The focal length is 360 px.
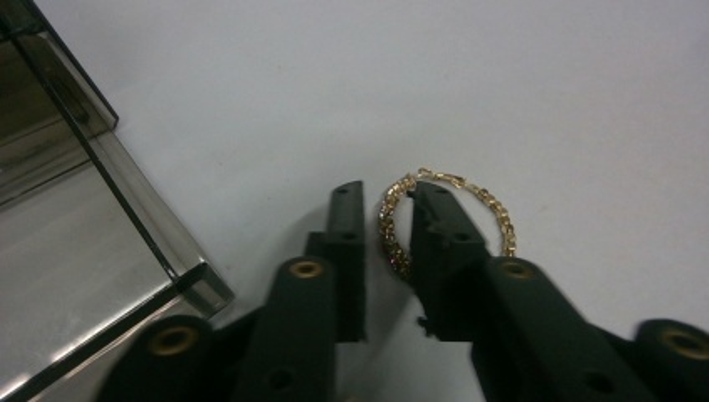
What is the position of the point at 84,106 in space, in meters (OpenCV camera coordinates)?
(-0.092, -0.032, 0.123)

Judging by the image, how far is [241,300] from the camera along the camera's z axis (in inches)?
3.92

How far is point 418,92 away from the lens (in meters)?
0.143

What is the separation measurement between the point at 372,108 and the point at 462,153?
3.7 centimetres

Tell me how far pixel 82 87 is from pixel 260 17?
7.5cm

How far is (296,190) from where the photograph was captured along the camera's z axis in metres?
0.118

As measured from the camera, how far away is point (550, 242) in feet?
0.377

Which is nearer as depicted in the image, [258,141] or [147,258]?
[147,258]

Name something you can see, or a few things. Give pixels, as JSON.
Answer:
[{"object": "gold chain bracelet", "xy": [502, 221]}]

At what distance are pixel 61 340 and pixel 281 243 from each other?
6.0cm

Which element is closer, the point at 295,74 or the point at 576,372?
the point at 576,372

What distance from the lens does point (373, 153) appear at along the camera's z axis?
12.7cm

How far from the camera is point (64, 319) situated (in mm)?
94

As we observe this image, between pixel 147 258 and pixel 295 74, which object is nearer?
pixel 147 258

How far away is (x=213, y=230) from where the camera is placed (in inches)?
4.29

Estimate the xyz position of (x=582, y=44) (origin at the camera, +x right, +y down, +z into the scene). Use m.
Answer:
(0.106, -0.072, 0.165)

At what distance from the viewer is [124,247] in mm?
105

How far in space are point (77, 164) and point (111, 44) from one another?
0.059 m
